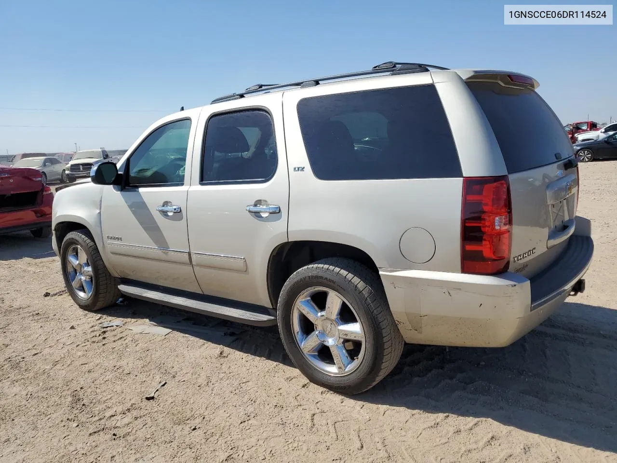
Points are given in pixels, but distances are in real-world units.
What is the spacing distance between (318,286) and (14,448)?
1.98 m

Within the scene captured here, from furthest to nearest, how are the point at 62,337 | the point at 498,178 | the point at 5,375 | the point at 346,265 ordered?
the point at 62,337 → the point at 5,375 → the point at 346,265 → the point at 498,178

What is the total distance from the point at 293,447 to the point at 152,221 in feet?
7.33

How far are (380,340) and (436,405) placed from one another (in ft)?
1.86

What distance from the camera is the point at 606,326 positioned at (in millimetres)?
3832

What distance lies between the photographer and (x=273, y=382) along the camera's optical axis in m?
3.29

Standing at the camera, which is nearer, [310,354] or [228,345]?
[310,354]

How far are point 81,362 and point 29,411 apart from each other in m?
0.67

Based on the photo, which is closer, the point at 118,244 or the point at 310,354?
the point at 310,354

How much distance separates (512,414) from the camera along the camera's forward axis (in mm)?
2762

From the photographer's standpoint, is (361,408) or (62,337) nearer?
(361,408)

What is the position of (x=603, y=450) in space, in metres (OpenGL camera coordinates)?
(1.50, -1.12, -2.42)

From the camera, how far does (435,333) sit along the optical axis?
2703 mm

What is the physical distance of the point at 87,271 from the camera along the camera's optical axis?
4.78 meters

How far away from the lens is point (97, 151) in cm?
2489

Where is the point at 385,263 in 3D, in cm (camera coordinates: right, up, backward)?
(44, -18, -269)

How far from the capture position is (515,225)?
8.24 ft

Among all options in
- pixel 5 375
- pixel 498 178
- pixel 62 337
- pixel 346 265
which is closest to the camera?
pixel 498 178

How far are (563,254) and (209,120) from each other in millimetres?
2768

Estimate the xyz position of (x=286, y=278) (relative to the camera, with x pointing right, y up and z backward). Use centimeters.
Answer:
(-16, -34, -347)

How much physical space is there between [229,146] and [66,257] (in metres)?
2.55

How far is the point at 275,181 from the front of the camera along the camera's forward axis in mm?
3184

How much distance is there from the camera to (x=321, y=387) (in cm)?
318
